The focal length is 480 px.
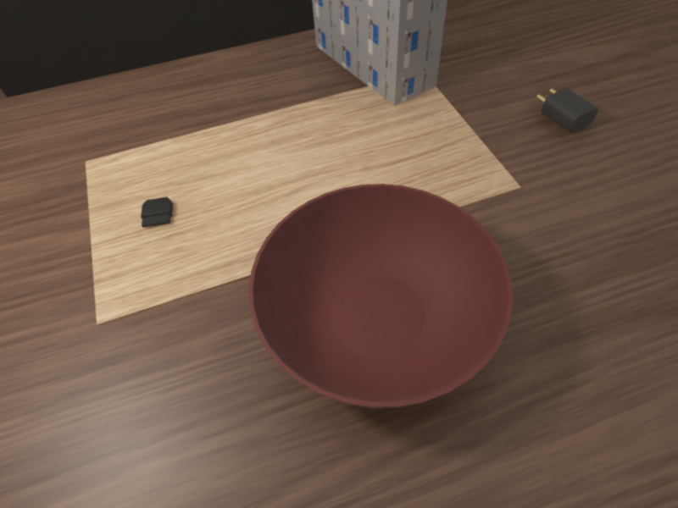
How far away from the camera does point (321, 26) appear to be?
1.949 feet

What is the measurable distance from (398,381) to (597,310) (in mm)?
177

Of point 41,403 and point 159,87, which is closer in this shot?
point 41,403

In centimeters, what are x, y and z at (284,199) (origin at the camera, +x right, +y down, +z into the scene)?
(-5.4, -5.4, 47.1)

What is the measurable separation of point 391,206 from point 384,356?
0.127 metres

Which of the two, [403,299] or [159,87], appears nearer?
[403,299]

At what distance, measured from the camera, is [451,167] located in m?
0.486

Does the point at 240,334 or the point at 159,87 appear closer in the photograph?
the point at 240,334

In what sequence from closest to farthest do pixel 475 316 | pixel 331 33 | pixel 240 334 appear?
pixel 475 316
pixel 240 334
pixel 331 33

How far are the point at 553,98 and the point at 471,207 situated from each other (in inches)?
6.61

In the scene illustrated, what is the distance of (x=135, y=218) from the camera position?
1.528 ft

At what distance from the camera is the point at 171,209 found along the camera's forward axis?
1.523ft

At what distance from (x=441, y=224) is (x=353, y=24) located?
280mm

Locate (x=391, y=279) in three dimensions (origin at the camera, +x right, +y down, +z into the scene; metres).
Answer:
(0.044, 0.022, 0.408)

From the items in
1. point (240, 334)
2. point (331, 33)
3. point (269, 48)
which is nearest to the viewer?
point (240, 334)

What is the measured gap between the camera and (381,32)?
50.0 centimetres

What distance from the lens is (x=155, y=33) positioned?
89.3 centimetres

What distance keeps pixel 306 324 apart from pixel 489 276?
146 mm

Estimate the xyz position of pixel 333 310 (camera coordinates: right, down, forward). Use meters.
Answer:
(-0.005, 0.046, 0.393)

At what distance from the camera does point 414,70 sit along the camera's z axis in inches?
20.77

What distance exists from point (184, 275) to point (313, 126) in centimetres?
22.4

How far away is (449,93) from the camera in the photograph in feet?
1.843

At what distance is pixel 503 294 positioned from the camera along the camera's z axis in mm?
337
